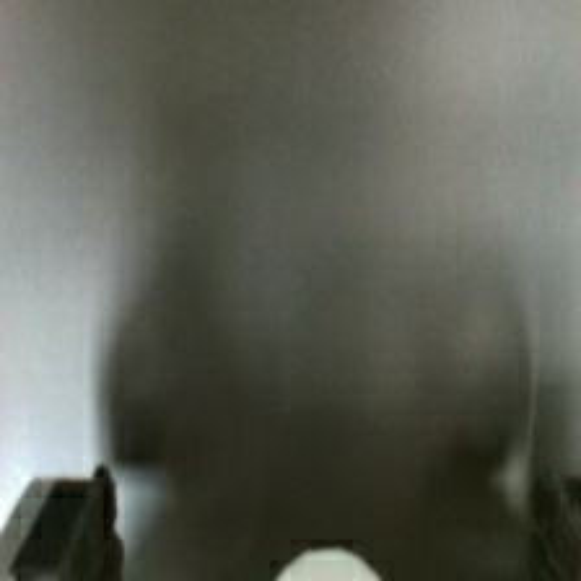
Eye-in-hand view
The camera sees the spot at pixel 561,130 at a depth of 3.3 in.
The picture puts the spot at pixel 203,242 at a depth of 3.3 in.
Taking depth into account, the spot at pixel 561,130 and the spot at pixel 265,156 are 2.3 in apart.
The spot at pixel 429,73 sits 3.2 in from the camera.
The scene depth at the spot at pixel 322,55 is 3.1 in.
